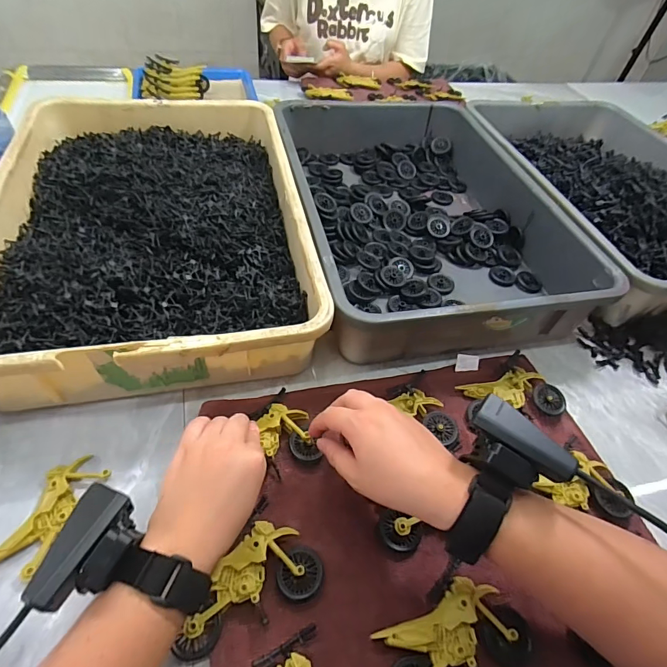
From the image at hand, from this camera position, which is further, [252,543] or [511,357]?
[511,357]

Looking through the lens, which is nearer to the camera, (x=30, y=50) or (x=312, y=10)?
(x=312, y=10)

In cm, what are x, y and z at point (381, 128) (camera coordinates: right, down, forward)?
(9.3, -39.3, 78.3)

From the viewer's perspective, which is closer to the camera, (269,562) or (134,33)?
(269,562)

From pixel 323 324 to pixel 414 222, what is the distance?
1.118ft

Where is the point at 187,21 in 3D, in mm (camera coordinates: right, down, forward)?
(-701, -1502, 1962)

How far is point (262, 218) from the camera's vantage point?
22.06 inches

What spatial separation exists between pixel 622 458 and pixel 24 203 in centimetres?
77.5

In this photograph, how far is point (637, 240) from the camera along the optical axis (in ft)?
2.013

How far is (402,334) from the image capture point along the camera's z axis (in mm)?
443

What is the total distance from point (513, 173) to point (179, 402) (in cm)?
58.4

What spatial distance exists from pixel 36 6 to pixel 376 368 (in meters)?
2.408

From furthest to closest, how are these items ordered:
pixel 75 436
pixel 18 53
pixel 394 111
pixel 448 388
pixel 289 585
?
pixel 18 53 > pixel 394 111 > pixel 448 388 > pixel 75 436 > pixel 289 585

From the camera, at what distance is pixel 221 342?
1.201 ft

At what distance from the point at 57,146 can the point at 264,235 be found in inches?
14.52

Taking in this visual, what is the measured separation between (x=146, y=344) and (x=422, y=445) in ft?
0.815

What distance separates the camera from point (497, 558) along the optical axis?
0.877 ft

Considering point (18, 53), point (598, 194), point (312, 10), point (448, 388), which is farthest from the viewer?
point (18, 53)

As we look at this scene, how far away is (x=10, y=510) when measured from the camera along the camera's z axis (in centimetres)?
34.9

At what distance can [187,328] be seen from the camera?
0.459 m

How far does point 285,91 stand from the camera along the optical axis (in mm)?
1024

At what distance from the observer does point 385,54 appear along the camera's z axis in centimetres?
108.9

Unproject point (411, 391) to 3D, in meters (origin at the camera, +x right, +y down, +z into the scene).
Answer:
(0.085, 0.064, 0.449)
